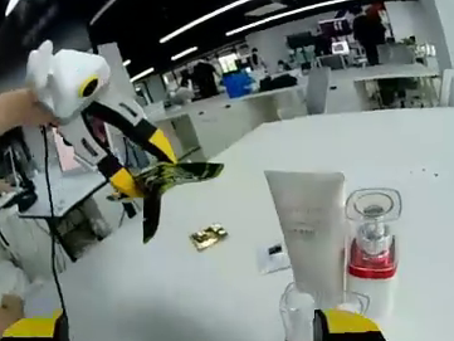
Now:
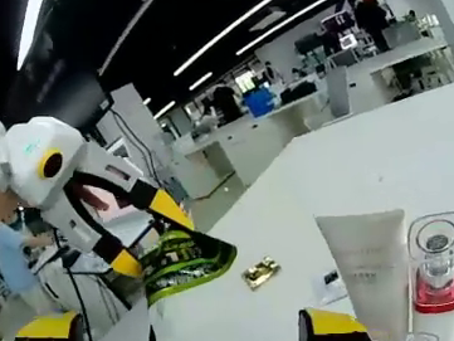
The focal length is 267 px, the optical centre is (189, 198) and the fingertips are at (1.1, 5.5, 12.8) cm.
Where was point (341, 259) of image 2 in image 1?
[284, 215]
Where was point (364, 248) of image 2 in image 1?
[305, 207]
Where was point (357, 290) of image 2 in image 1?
[297, 245]
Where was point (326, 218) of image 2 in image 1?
[274, 172]
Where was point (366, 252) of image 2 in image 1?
[307, 211]
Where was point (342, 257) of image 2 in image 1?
[285, 213]
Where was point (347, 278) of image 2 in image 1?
[288, 234]
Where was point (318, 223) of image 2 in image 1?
[267, 177]
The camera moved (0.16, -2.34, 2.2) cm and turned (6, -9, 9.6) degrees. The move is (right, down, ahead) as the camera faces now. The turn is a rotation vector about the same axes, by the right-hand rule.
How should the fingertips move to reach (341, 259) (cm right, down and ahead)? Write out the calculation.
In image 1: (284, 215)
Lens distortion: too large to triangulate
Estimated depth ≈ 15.0 cm
Right of the camera ≈ 9.9 cm
Down from the camera ≈ 4.0 cm
From the fingertips = (right, down, depth) − fingertips = (9.9, 4.0, 15.0) − (1.1, 5.5, 12.8) = (8.8, -1.5, 2.2) cm
Between the fingers? no
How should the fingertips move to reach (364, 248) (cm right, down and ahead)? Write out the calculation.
In image 1: (305, 207)
Lens distortion: too large to triangulate
Estimated depth ≈ 13.3 cm
Right of the camera ≈ 10.4 cm
Down from the camera ≈ 3.0 cm
From the fingertips = (right, down, depth) − fingertips = (10.4, 3.0, 13.3) − (1.1, 5.5, 12.8) = (9.3, -2.5, 0.5) cm
Between the fingers? no
